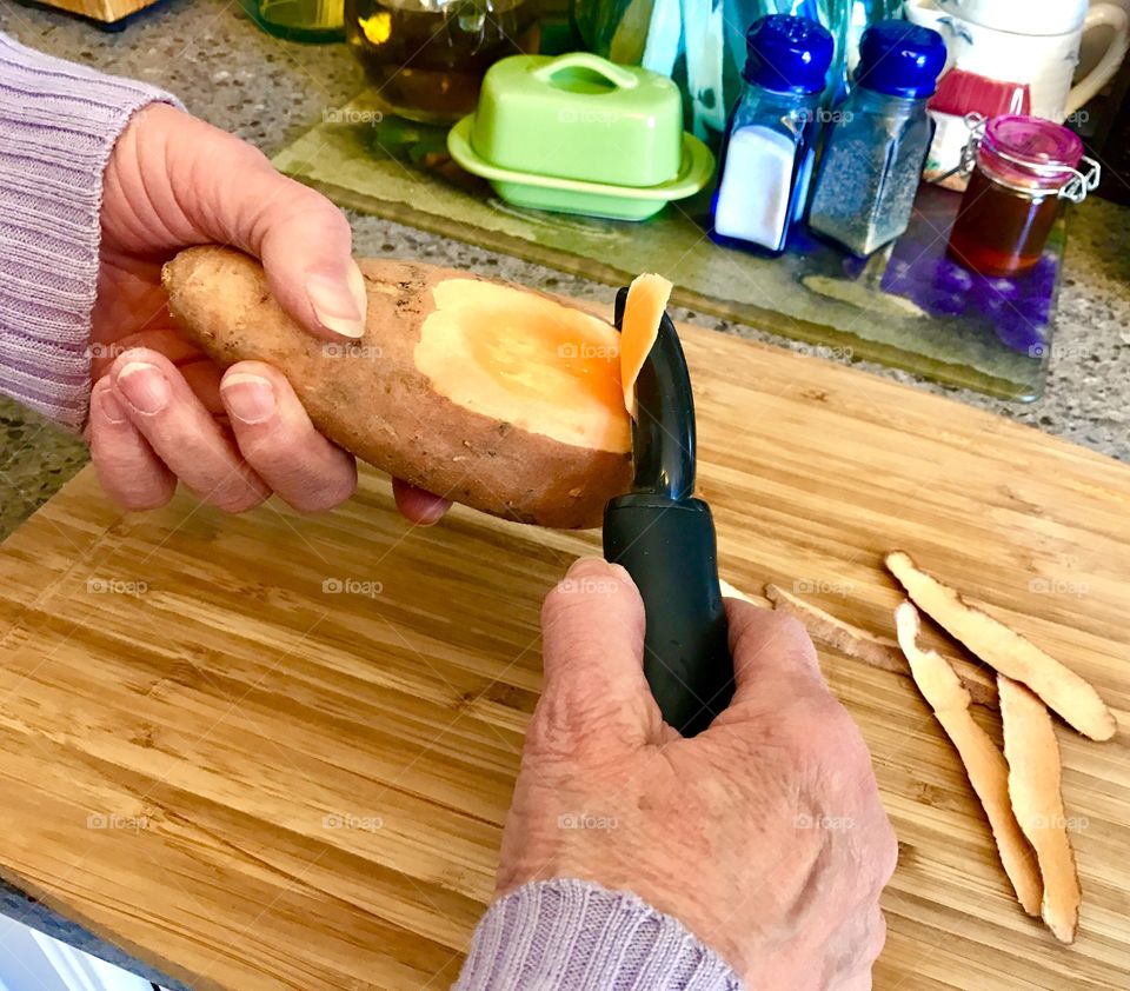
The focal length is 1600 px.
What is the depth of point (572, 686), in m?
0.503
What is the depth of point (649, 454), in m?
0.554
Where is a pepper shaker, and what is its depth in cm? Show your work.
Position in the image: (879, 138)
Endpoints: (849, 248), (912, 25)
Size in the image = √((912 - 849)² + (248 - 25)²) = 232 px
Real size ≈ 11.6 cm
Depth = focal length · real size / size in the image = 1600 · 11.6 / 232 = 80.0 cm
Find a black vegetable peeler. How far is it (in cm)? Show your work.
Position in the image: (671, 543)
Endpoints: (625, 288), (692, 733)
Size in the image = √((692 - 625)² + (733 - 288)²) = 450 px
Real size ≈ 15.1 cm
Depth = focal length · real size / size in the image = 1600 · 15.1 / 450 = 53.7 cm
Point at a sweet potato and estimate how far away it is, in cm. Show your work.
Position in the image: (439, 380)
Endpoints: (164, 281), (630, 451)
Size in the image = √((630 - 164)² + (451 - 281)²) = 496 px
Real size ≈ 18.1 cm
Depth = focal length · real size / size in the image = 1600 · 18.1 / 496 = 58.4 cm
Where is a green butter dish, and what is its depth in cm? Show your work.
Position in the image: (582, 137)
Endpoints: (464, 118), (713, 160)
Size in the image = √((713 - 464)² + (160 - 118)²) = 253 px
Real size ≈ 12.9 cm
Depth = focal length · real size / size in the image = 1600 · 12.9 / 253 = 81.6 cm
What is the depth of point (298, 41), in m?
0.983
